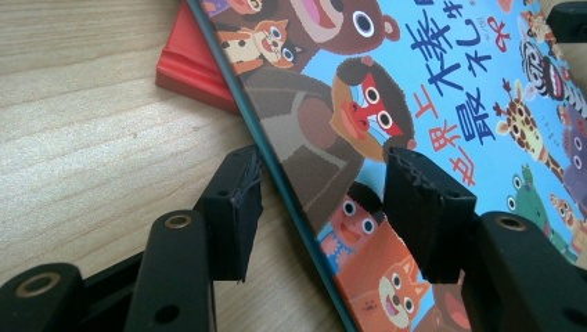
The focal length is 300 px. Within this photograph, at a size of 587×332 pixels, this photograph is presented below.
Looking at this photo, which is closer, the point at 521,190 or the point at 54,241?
the point at 54,241

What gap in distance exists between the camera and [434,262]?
0.234 ft

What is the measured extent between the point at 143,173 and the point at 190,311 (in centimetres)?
6.3

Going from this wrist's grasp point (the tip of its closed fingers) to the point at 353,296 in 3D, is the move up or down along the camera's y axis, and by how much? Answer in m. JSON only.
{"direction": "down", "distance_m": 0.040}

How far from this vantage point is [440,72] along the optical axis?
0.144 meters

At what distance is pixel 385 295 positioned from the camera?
101mm

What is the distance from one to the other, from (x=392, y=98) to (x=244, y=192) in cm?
8.1

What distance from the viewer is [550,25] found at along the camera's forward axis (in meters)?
0.221

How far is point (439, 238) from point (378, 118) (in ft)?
0.198

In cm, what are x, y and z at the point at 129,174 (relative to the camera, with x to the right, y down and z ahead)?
(-5.0, 0.3, 9.2)

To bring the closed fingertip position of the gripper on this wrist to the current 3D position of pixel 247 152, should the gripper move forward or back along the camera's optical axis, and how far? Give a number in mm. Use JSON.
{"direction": "back", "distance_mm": 23}

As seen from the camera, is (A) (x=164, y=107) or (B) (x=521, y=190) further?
(B) (x=521, y=190)

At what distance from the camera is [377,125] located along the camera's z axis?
0.116 meters

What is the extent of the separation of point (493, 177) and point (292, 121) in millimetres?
111

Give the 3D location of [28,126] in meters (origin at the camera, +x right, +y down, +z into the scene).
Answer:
(-0.074, -0.011, 0.083)

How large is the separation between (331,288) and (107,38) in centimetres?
11.0

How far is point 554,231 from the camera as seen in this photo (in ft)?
0.531

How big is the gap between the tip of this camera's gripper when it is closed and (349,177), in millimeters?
12

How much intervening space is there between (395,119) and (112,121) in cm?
10.2

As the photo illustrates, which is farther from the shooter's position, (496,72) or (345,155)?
(496,72)

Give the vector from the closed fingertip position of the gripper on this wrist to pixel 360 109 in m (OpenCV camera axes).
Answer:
(0.016, -0.023, 0.002)

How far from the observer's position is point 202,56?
100mm

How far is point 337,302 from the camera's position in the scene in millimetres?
99

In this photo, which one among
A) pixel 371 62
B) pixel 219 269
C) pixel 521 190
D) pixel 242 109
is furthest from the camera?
pixel 521 190

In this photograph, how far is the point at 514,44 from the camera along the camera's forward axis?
0.188 metres

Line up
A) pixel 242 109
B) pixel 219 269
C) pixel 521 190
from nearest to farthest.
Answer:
pixel 219 269 < pixel 242 109 < pixel 521 190

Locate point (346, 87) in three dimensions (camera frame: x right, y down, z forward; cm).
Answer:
(2.0, -2.9, 11.3)
